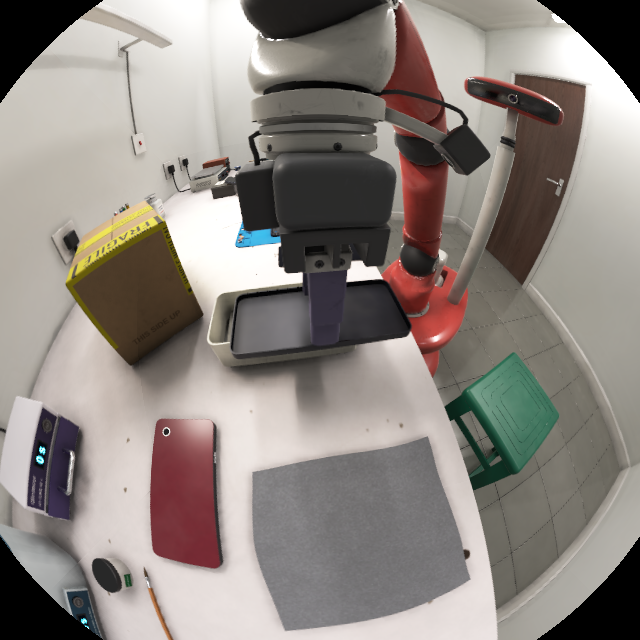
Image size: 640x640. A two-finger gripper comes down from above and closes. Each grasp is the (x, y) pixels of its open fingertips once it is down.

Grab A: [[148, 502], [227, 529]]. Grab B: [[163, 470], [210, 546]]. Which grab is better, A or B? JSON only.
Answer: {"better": "A", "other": "too_narrow"}

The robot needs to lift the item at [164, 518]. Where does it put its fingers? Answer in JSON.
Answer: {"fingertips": [[148, 484], [226, 494]]}

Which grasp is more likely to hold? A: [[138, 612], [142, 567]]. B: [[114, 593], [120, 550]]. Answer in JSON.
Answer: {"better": "B", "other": "slips"}

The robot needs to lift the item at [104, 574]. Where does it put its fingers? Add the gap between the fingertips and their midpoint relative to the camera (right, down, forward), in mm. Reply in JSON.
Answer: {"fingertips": [[106, 548], [130, 598]], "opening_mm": 61, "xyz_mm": [-203, 255, 58]}

